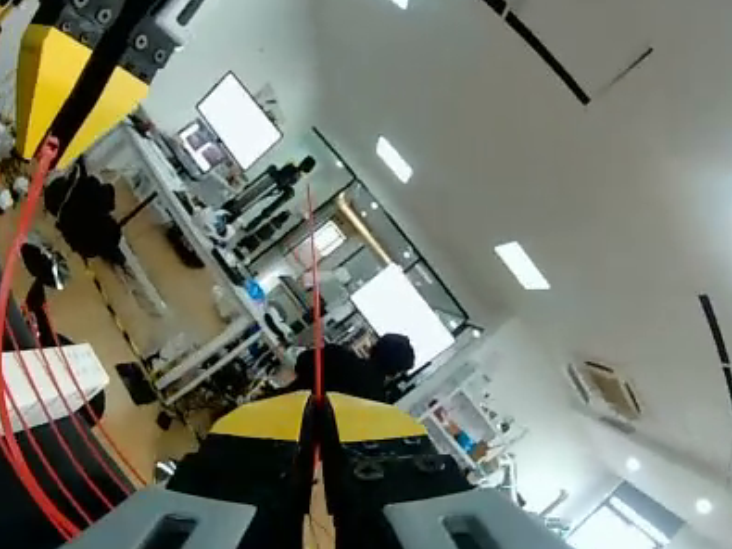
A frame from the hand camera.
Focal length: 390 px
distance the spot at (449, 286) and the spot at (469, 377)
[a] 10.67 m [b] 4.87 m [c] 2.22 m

c

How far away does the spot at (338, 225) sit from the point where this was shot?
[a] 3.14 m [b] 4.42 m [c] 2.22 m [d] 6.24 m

d

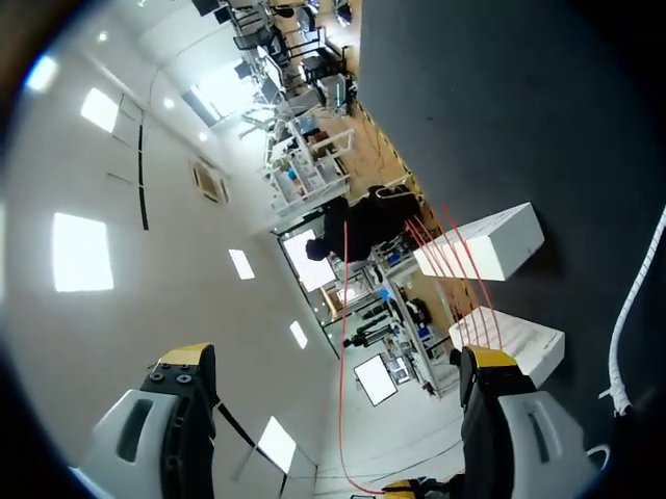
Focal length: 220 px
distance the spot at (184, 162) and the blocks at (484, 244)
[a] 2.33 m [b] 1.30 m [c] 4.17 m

c

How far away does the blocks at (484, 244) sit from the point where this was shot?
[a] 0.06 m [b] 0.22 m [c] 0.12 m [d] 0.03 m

b

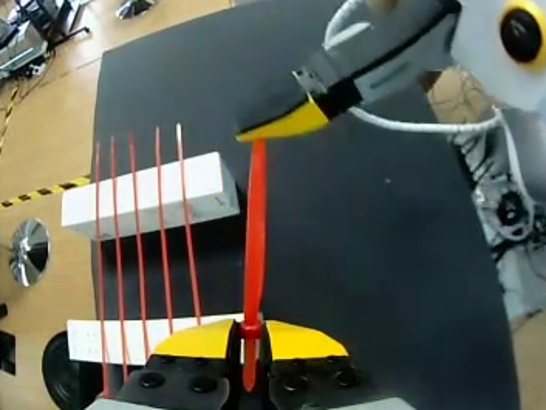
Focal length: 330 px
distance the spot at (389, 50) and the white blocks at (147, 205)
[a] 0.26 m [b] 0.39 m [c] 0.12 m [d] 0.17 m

b

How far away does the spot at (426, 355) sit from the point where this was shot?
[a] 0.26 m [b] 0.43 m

b

